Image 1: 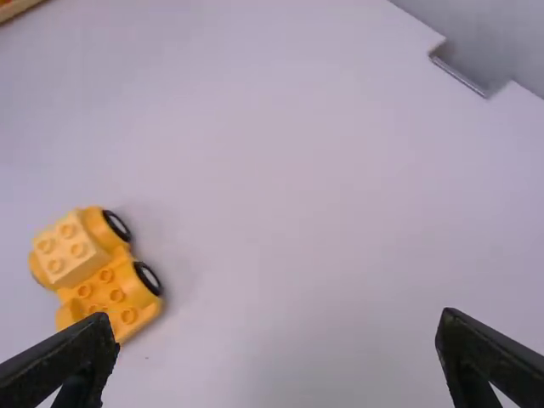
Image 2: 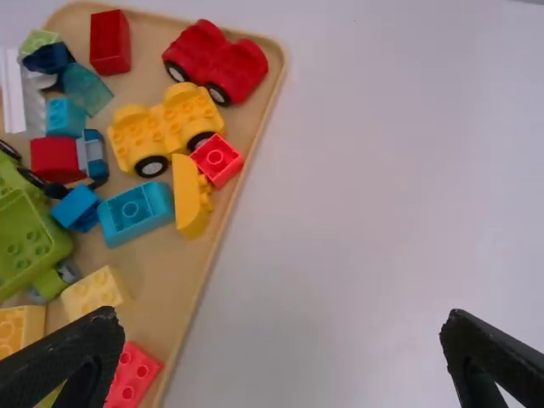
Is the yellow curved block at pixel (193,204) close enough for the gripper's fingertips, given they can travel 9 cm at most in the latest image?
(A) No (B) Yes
A

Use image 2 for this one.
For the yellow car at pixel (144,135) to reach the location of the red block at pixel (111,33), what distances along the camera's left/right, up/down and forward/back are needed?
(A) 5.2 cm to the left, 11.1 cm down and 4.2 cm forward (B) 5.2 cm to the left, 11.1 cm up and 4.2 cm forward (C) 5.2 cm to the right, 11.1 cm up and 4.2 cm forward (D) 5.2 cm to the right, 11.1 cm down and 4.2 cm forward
B

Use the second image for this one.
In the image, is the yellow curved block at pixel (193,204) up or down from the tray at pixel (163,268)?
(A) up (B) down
A

